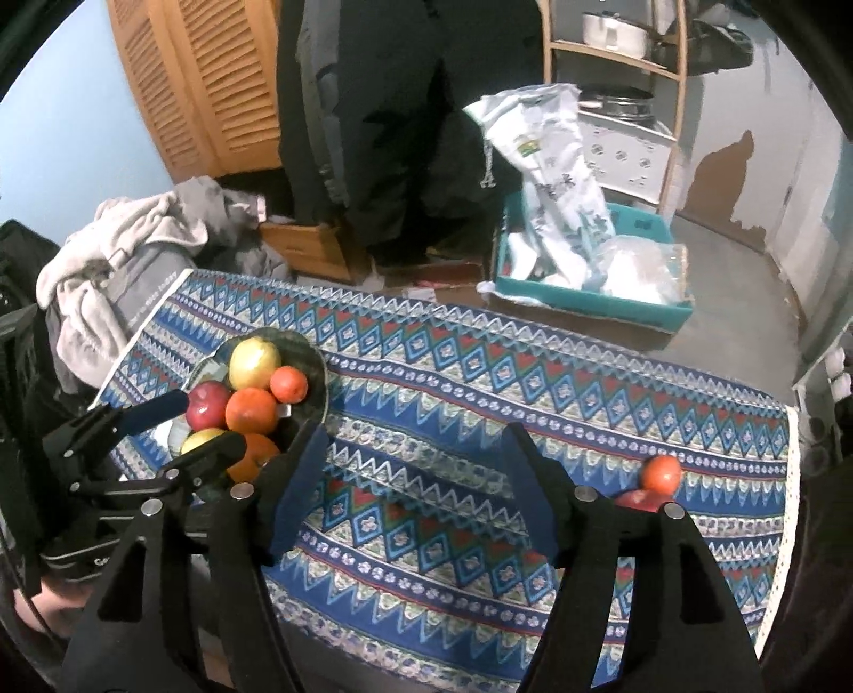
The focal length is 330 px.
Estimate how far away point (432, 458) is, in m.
0.31
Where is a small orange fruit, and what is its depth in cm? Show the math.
Location: (288, 383)
Edge pixels: (289, 365), (289, 403)
Size in the image = 403 - 365 = 38 px
Physical size ~ 4.5 cm
Distance = focal length * physical size / size in the image = 330 * 4.5 / 38 = 39.1 cm
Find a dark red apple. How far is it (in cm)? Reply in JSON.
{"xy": [208, 398], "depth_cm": 34.6}
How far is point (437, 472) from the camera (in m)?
0.31
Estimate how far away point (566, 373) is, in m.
0.34
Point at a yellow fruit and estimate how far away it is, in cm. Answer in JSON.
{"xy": [256, 357], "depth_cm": 36.8}
